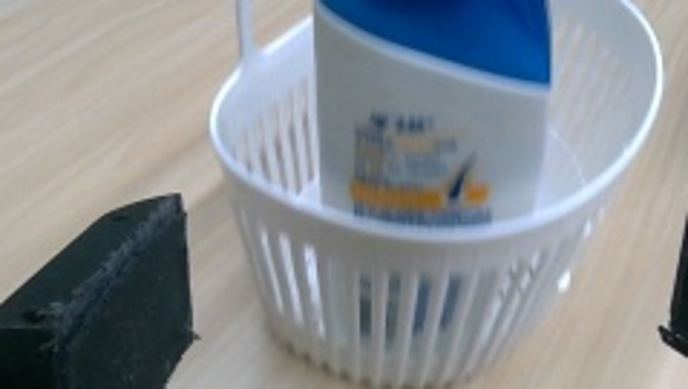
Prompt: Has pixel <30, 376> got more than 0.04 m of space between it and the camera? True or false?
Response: True

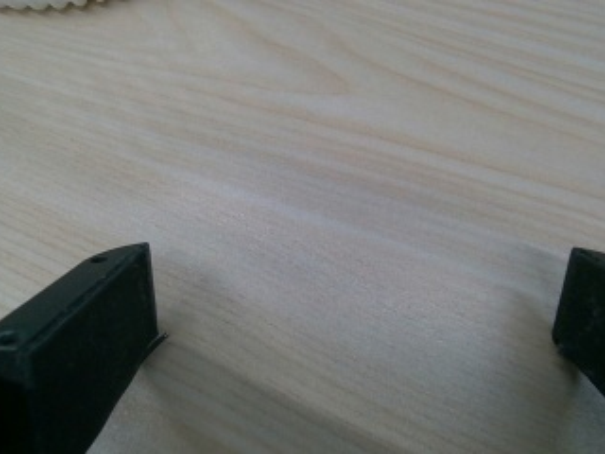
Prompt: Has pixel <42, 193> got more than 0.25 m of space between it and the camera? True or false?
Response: False

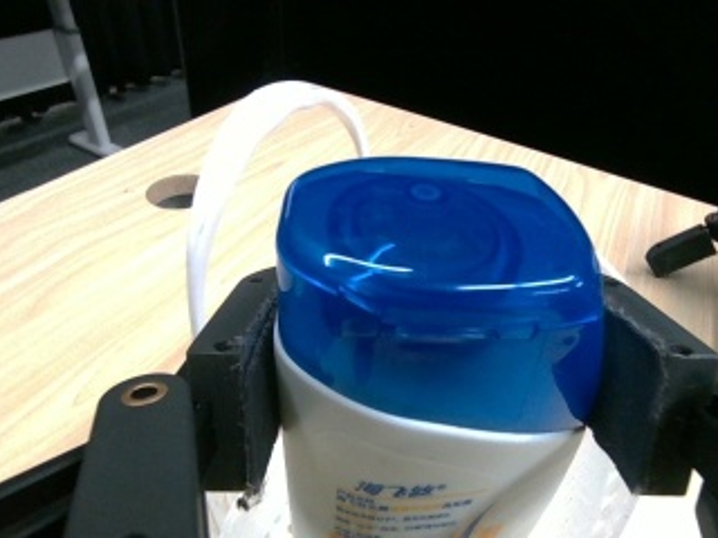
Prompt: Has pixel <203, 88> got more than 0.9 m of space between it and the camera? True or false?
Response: True

